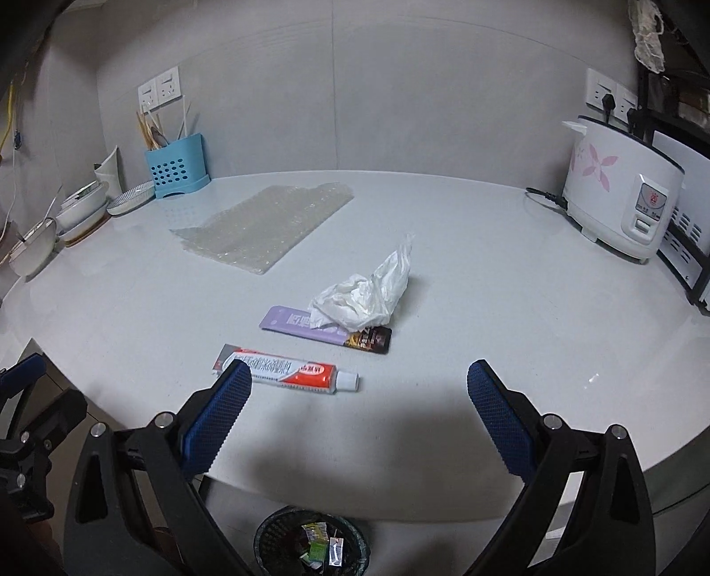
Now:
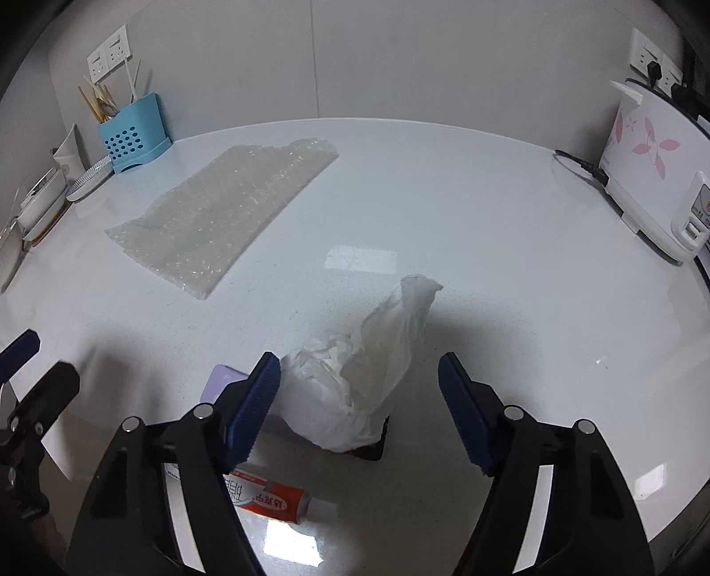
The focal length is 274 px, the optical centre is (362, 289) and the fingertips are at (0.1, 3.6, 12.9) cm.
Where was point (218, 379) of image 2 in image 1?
[274, 313]
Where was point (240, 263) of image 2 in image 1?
[284, 259]
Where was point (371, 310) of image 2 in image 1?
[379, 267]
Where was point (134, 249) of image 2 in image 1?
[194, 246]
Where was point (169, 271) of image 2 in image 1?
[230, 258]
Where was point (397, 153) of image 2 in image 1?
[399, 195]
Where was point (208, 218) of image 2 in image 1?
[256, 230]
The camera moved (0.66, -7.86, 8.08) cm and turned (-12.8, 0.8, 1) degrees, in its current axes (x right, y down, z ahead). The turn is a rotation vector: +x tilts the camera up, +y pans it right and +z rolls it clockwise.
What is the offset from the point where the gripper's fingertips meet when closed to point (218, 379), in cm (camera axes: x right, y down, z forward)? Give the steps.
In image 1: (274, 313)
Lens distortion: too large to triangulate
Depth by eye ≈ 13.5 cm
Right of the camera ≈ -8.2 cm
Down from the camera ≈ 5.2 cm
From the fingertips = (right, down, depth) - fingertips = (-8.2, 5.2, 13.5) - (0.1, 3.6, 12.9) = (-8.3, 1.6, 0.6) cm
Would closing now pinch that exact spot? no
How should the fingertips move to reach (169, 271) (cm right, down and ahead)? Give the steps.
In image 1: (230, 258)
Lens distortion: significant, but it mostly cancels in the depth
With the camera's turn undone = (230, 258) rotated by (12.8, -0.8, -1) degrees = (217, 195)
Disparity in y = 195 - 271 = -76 px
Pixels from centre = 195 - 289 = -94 px
Depth = (focal length × move down - pixels from centre × move ahead) / disparity = (274 × (-7.86) - (-94) × 8.08) / (-76) = (-2153.64 - (-759.52)) / (-76) = -1394.12 / (-76) = 18.3 cm
Right of the camera ≈ -15.7 cm
Down from the camera ≈ -1.4 cm
From the fingertips = (right, down, depth) - fingertips = (-15.7, -1.4, 18.3) - (0.1, 3.6, 12.9) = (-15.8, -5.0, 5.4) cm
Would closing now pinch that exact spot? no
